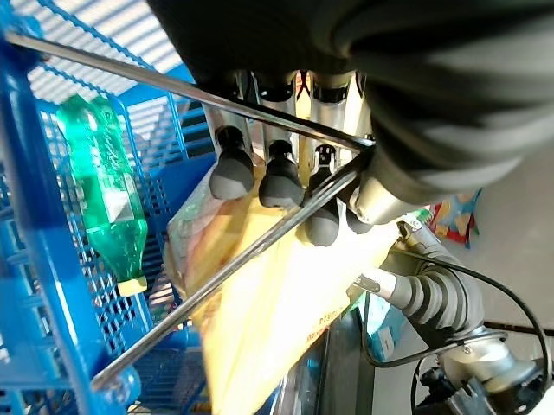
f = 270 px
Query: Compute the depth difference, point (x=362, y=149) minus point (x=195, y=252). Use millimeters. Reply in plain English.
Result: Estimated -50 mm.
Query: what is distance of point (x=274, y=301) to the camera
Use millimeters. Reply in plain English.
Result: I'd estimate 146 mm.
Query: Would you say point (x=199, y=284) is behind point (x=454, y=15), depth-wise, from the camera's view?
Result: Yes
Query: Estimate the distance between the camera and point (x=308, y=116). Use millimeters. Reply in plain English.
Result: It's about 162 mm away.
